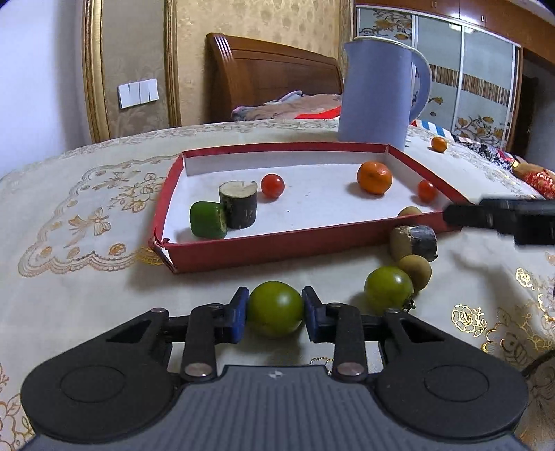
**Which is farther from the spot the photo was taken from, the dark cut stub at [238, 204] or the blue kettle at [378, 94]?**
Farther: the blue kettle

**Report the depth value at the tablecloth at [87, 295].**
6.4 in, roughly.

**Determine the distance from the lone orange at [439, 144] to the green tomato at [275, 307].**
Looks like 24.3 in.

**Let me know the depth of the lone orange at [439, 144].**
The depth is 20.5 in.

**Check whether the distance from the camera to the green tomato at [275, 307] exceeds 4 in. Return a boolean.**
true

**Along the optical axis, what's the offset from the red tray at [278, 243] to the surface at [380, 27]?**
I'd say 92.9 in.

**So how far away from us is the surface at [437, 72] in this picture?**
Its depth is about 97.0 in.

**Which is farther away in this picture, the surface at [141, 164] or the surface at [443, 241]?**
The surface at [141, 164] is farther.

